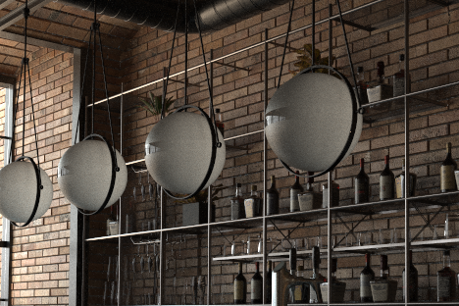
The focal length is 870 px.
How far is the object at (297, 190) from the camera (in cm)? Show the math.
Edges: (298, 174), (290, 212)
Physical span ≈ 25.1 cm
Apparent span = √((298 − 290)² + (212 − 174)²) = 39 px
Distance from the camera = focal length × physical span / apparent span = 870 × 25.1 / 39 = 559.9 cm
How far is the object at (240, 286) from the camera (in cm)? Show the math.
Edges: (240, 264), (240, 303)
Physical span ≈ 27.6 cm
Apparent span = 303 − 264 = 39 px
Distance from the camera = focal length × physical span / apparent span = 870 × 27.6 / 39 = 615.7 cm
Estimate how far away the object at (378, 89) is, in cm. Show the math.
Edges: (379, 60), (381, 109)
Physical span ≈ 28.7 cm
Apparent span = √((381 − 379)² + (109 − 60)²) = 49 px
Distance from the camera = focal length × physical span / apparent span = 870 × 28.7 / 49 = 509.6 cm
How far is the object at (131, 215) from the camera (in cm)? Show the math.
Edges: (132, 201), (130, 232)
Physical span ≈ 25.7 cm
Apparent span = √((132 − 130)² + (232 − 201)²) = 31 px
Distance from the camera = focal length × physical span / apparent span = 870 × 25.7 / 31 = 721.3 cm
